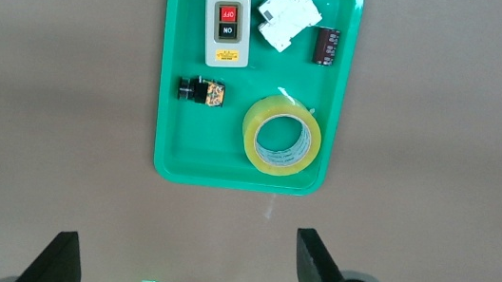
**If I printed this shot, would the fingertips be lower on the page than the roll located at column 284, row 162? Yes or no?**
Yes.

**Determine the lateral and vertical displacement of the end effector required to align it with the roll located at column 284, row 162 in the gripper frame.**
It's 11.6 cm to the right and 6.7 cm down in the gripper's frame.

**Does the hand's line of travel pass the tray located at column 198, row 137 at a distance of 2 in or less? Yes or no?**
yes

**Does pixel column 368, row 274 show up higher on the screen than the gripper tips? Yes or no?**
No.

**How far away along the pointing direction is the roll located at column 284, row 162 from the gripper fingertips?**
37.9 cm from the fingertips.

